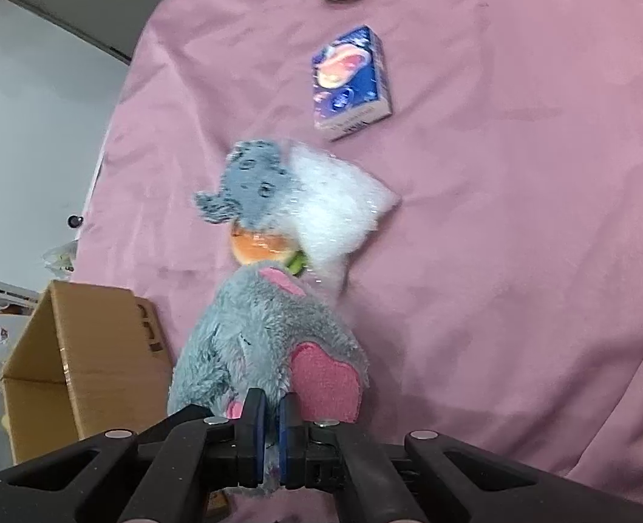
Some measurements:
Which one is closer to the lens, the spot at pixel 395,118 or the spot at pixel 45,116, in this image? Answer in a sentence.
Between the spot at pixel 395,118 and the spot at pixel 45,116, the one that comes first in depth is the spot at pixel 395,118.

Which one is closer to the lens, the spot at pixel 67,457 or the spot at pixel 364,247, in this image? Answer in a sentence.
Between the spot at pixel 67,457 and the spot at pixel 364,247, the one that comes first in depth is the spot at pixel 67,457.

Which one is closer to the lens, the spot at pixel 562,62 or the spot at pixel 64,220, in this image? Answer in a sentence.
Between the spot at pixel 562,62 and the spot at pixel 64,220, the one that comes first in depth is the spot at pixel 562,62.

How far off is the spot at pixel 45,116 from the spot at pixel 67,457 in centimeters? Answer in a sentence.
The real-world distance between the spot at pixel 67,457 and the spot at pixel 45,116 is approximately 154.5 centimetres.

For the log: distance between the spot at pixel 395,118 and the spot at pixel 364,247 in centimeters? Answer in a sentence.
The estimated distance from the spot at pixel 364,247 to the spot at pixel 395,118 is 8.4 centimetres.

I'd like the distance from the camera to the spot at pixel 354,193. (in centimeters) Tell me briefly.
The spot at pixel 354,193 sits 24.2 centimetres from the camera.

